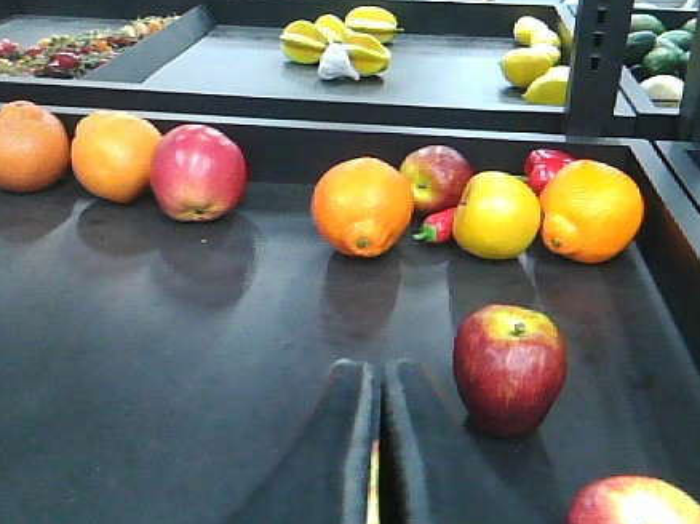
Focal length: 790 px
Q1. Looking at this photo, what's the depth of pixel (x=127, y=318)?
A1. about 0.656m

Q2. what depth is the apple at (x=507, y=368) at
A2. about 0.494m

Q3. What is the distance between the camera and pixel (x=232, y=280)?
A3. about 0.716m

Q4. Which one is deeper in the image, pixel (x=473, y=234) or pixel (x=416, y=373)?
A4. pixel (x=473, y=234)

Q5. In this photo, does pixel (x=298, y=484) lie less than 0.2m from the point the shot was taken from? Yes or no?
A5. yes

